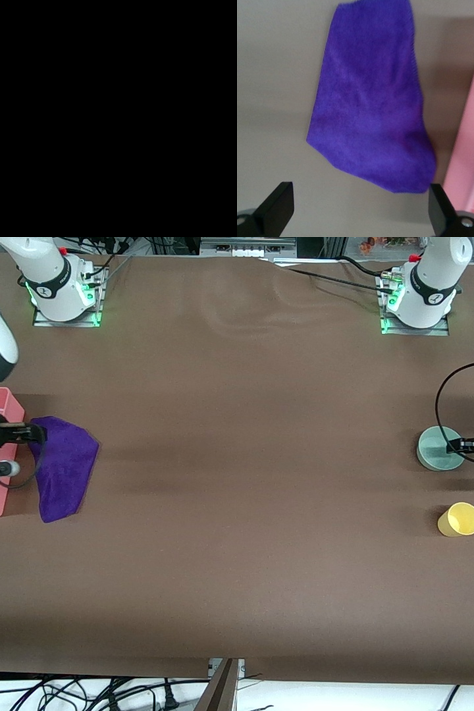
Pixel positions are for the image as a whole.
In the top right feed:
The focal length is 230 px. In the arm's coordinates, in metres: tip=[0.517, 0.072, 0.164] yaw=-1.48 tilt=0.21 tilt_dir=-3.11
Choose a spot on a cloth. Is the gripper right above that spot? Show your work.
Cloth: pixel (372, 110)
Going straight down, the gripper lands at: (371, 109)
Error right in the image ≈ 0.002 m
Error up in the image ≈ 0.000 m
Image right, in the arm's axes = (cos(yaw), sin(yaw)) = (cos(-1.48), sin(-1.48)) = (0.091, -0.996)
Image up, in the arm's axes = (-sin(yaw), cos(yaw)) = (0.996, 0.091)
Move = error right × image right + error up × image up = 0.002 × (0.091, -0.996) + 0.000 × (0.996, 0.091) = (0.000, -0.002) m
Goal = tip + move = (0.517, 0.072) + (0.000, -0.002) = (0.517, 0.070) m
Distance to move = √(0.000² + (-0.002)²) = 0.002 m
Lined up (within 0.02 m)? 0.002 < 0.02, so yes
